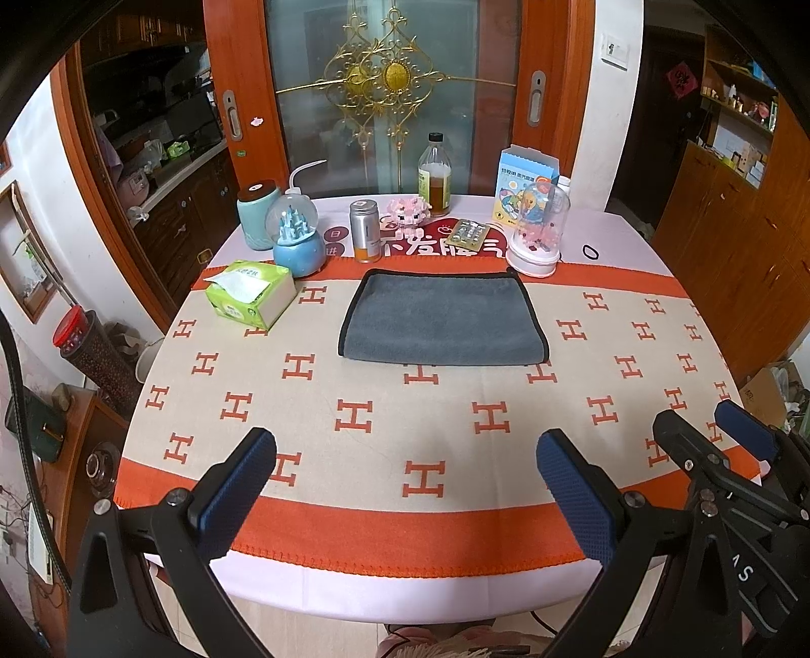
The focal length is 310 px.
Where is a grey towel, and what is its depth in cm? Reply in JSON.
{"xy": [442, 320], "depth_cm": 47.0}
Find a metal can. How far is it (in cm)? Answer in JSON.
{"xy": [365, 231], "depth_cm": 52.5}
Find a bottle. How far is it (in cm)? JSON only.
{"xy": [434, 173], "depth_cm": 60.0}
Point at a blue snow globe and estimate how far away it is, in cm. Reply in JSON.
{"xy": [298, 237], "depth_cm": 51.1}
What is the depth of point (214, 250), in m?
1.605
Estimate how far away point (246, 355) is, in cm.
44.6
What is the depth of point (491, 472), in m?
0.333
